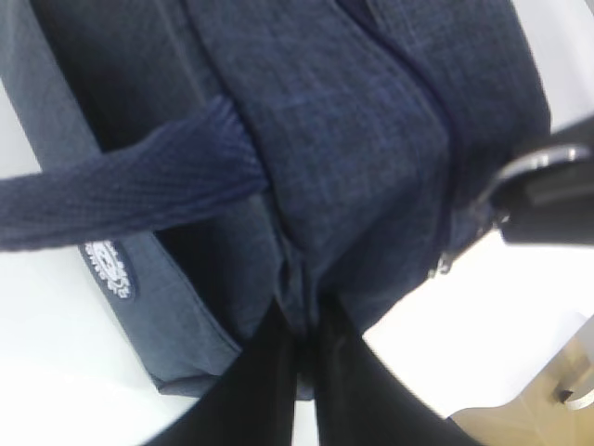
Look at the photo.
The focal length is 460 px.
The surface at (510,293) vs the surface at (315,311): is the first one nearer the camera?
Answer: No
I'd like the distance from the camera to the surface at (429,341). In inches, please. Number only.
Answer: 11.3
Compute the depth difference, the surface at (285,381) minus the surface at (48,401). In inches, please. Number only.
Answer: -4.7
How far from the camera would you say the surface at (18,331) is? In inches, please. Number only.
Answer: 8.0
